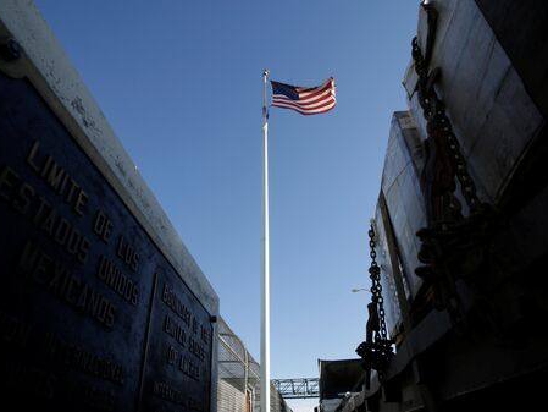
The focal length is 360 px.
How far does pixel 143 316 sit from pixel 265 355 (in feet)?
19.9

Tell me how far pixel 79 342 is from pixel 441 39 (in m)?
3.80

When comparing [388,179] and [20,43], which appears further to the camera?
[388,179]

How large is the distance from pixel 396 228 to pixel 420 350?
2.67 m

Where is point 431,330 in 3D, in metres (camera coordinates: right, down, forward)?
(1.06, 0.84, 2.42)

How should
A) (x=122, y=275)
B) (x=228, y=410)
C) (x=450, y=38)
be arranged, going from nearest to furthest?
(x=122, y=275) < (x=450, y=38) < (x=228, y=410)

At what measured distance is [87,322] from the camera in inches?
82.8

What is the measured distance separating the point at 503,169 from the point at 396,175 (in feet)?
7.62

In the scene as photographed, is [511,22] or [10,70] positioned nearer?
[10,70]

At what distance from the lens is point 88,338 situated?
6.91ft

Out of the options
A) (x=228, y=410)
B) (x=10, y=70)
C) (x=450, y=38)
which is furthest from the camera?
(x=228, y=410)

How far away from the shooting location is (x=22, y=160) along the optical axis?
1689 mm

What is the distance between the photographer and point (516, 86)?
2.37 metres

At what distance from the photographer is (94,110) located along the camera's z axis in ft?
8.27

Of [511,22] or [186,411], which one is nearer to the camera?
[511,22]

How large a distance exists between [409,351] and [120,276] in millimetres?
2314

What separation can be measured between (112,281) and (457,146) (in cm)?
239

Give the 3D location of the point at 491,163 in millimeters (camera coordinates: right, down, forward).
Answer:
(1651, -323, 2734)

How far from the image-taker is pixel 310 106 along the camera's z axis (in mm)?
11305

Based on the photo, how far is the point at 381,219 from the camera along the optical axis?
5.96 m

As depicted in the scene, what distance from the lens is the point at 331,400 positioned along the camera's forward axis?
11.8 meters

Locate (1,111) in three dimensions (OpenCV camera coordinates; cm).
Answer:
(-120, -41, 159)

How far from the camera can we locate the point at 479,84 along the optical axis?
111 inches
